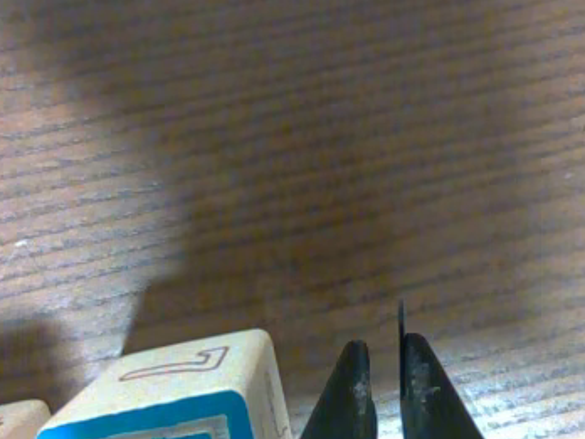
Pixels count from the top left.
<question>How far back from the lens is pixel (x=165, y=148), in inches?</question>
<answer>4 inches.</answer>
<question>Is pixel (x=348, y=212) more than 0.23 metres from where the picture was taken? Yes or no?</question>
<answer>No.</answer>
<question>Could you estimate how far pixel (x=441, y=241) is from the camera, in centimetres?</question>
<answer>10 centimetres.</answer>
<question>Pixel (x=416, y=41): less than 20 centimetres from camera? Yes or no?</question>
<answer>Yes.</answer>
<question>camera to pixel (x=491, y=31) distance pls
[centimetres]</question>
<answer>10 centimetres.</answer>
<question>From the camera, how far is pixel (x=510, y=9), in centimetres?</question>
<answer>10 centimetres.</answer>
